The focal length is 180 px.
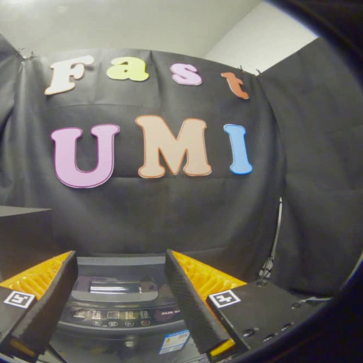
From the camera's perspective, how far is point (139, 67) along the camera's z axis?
77.8 centimetres

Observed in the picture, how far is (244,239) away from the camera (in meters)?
0.872

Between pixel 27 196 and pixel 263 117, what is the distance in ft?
4.549

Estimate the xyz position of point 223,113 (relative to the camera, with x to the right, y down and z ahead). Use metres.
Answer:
(0.249, -0.403, 0.894)

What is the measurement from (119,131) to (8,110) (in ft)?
1.940

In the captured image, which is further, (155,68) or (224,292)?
(155,68)

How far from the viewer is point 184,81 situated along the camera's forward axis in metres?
0.855

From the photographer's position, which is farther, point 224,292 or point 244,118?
point 244,118

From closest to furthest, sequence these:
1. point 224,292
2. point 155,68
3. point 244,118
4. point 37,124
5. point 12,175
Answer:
point 224,292
point 12,175
point 37,124
point 155,68
point 244,118

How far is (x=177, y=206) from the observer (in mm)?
755

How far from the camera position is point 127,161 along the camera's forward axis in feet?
2.284

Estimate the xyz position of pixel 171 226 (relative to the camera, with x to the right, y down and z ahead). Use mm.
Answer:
(-36, 216, 742)

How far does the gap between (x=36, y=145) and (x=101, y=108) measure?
1.147 ft

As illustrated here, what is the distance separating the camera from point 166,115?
2.539ft

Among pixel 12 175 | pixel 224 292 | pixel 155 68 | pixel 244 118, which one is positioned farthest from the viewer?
pixel 244 118

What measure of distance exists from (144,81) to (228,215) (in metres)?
0.852

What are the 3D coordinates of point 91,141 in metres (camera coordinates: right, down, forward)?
(-0.362, -0.197, 0.659)

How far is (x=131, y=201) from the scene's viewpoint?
694 millimetres

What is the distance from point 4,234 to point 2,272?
3.28 inches

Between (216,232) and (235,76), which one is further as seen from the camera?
(235,76)

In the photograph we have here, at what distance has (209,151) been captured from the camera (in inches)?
32.70

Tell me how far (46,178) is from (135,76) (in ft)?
2.360

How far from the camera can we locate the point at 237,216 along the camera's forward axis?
85.5cm
